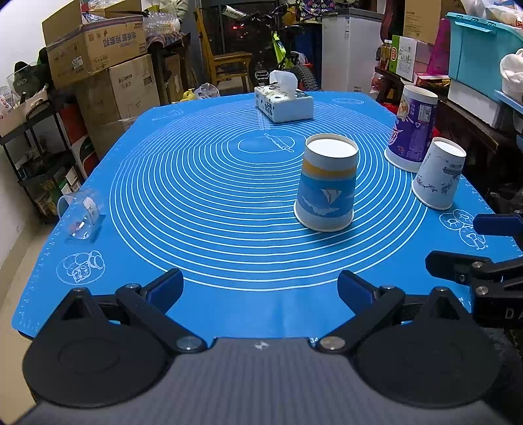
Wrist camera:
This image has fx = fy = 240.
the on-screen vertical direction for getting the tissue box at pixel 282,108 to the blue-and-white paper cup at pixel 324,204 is down
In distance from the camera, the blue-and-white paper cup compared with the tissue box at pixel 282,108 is closer.
